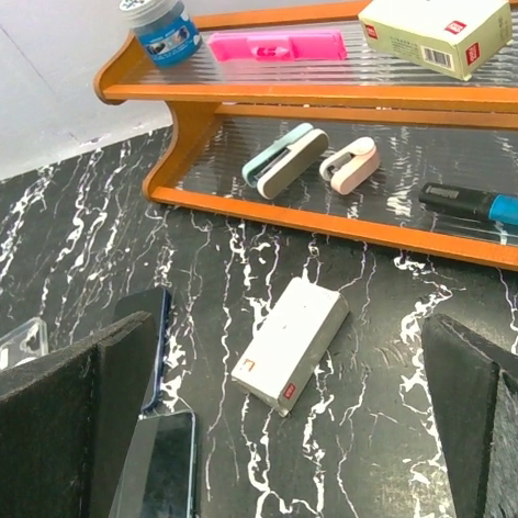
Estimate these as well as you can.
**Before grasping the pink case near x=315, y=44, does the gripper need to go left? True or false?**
False.

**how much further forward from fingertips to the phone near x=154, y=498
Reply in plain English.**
The along-axis distance from the fingertips to the phone near x=154, y=498 works out to 3.1 cm.

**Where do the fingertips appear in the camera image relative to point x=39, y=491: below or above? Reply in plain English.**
In the camera image, the fingertips are above point x=39, y=491.

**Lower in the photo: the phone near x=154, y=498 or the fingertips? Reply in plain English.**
The phone near x=154, y=498 is lower in the photo.

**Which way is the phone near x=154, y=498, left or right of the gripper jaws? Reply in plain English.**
Measured against the claw, the phone near x=154, y=498 lies left.

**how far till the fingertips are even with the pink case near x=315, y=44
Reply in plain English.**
To be level with the pink case near x=315, y=44, the gripper must still advance 35.1 cm.

